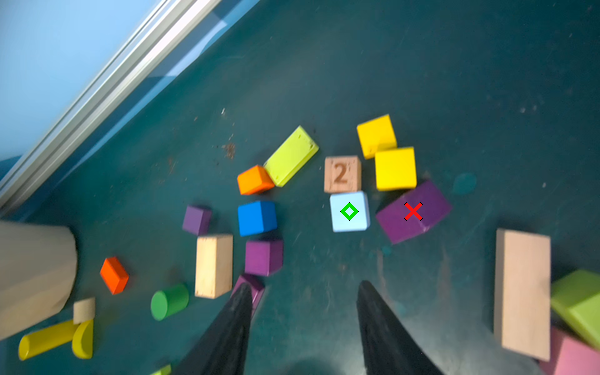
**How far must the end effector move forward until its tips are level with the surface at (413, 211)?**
I'd say 0.076 metres.

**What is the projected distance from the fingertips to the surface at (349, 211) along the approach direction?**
I'd say 0.090 metres.

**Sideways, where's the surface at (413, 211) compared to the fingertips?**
0.088 metres right.

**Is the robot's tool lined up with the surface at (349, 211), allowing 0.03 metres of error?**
No

